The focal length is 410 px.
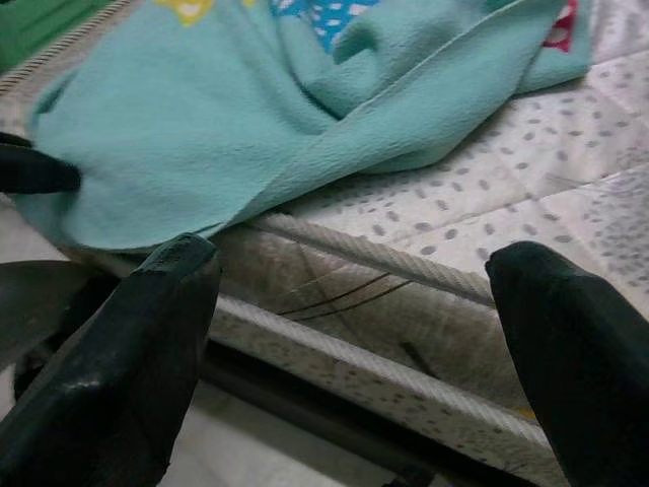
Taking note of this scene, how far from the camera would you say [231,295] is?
0.939 feet

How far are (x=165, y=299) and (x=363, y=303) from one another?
0.571 ft

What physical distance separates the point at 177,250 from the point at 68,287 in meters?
0.331

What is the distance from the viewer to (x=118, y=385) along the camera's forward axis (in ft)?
0.180

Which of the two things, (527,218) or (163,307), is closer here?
(163,307)

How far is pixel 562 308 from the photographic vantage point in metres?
0.071

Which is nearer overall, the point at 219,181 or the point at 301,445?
the point at 219,181

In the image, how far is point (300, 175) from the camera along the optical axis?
234 mm

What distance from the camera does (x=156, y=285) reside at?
7.1 centimetres

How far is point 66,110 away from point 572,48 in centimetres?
39.0

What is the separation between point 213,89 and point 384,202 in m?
0.159

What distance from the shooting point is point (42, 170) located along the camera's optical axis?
261 mm

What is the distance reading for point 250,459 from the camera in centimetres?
57.4

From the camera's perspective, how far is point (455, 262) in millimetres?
218

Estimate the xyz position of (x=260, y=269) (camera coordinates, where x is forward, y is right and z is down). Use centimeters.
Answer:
(25.7, -4.2, 2.0)

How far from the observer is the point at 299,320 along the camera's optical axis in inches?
10.44

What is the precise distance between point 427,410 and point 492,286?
7.71 inches

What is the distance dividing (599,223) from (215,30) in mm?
331

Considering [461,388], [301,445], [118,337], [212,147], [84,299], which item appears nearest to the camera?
[118,337]

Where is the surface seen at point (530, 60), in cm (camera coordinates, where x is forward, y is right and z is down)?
(28.0, 13.9, -12.1)

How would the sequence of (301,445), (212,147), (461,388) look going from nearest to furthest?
(461,388) → (212,147) → (301,445)

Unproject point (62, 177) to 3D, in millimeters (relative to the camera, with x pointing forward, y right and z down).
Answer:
(273, -177, -41)
